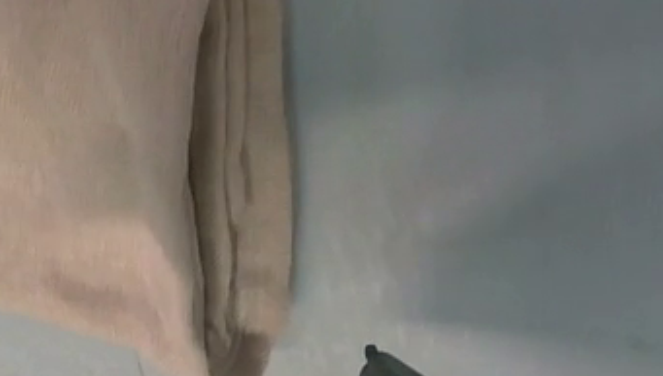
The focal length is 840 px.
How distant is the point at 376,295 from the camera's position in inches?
6.38

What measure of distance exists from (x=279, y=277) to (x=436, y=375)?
35 millimetres

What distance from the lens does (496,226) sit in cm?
14.7

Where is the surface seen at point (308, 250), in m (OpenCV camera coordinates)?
(-0.005, 0.012, 0.165)

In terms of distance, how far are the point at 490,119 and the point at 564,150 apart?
0.012 meters

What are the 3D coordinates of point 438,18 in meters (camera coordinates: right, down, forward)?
(0.016, -0.026, 0.139)

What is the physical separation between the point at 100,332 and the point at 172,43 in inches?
2.90

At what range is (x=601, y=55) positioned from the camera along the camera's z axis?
131mm

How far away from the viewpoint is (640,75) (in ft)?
0.426

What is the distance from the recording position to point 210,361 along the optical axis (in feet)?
0.532

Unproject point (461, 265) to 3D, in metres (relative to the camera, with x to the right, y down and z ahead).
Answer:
(0.022, 0.014, 0.152)

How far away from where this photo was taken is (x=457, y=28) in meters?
0.138

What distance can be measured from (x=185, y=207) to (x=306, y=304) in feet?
0.119

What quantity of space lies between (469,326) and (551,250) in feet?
0.070

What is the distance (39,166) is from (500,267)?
3.47 inches

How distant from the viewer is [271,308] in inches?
6.58

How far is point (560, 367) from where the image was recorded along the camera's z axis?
0.497 feet

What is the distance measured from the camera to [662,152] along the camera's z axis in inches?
5.21
